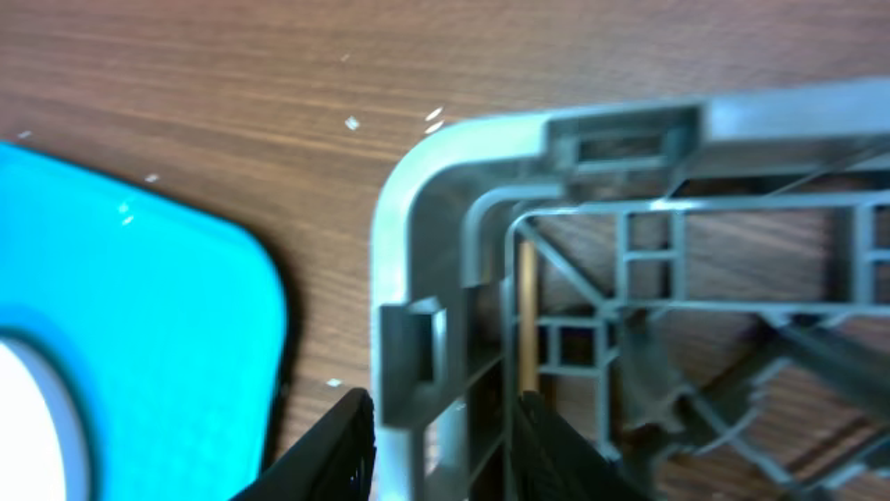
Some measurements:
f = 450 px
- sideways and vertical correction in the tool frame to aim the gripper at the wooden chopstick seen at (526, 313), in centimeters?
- right: 3.5 centimeters / down: 3.2 centimeters
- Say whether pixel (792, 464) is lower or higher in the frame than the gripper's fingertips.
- lower
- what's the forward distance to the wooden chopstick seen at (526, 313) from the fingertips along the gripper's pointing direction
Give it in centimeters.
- 8.8 centimeters
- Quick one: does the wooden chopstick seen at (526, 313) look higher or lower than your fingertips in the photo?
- higher
